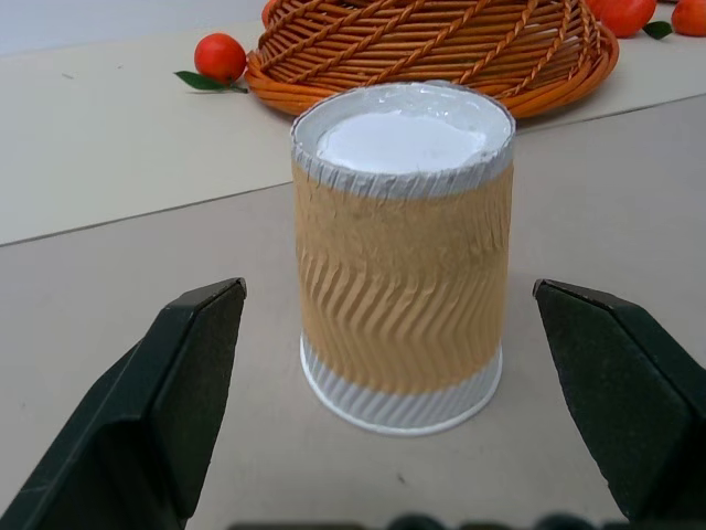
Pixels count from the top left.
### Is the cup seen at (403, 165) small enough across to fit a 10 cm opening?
yes

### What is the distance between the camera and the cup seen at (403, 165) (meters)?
0.093 m

